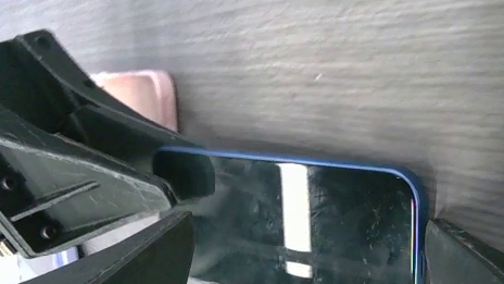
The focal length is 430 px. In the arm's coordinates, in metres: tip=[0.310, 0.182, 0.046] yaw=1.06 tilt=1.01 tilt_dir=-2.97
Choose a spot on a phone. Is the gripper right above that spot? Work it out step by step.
Phone: pixel (317, 239)
Spot straight below the gripper: (347, 217)
Gap right in the image ≈ -0.016 m
Gap up in the image ≈ -0.012 m
Image right, in the arm's axes = (cos(yaw), sin(yaw)) = (cos(1.06), sin(1.06)) = (0.489, 0.872)
Image up, in the arm's axes = (-sin(yaw), cos(yaw)) = (-0.872, 0.489)
Move = gap right * image right + gap up * image up = -0.016 * (0.489, 0.872) + (-0.012) * (-0.872, 0.489) = (0.003, -0.020) m
Target = tip + move = (0.310, 0.182) + (0.003, -0.020) = (0.313, 0.162) m
Length of the move = sqrt(0.003^2 + (-0.020)^2) = 0.02022 m
Lined up (within 0.02 m)? 0.02022 >= 0.02, so no
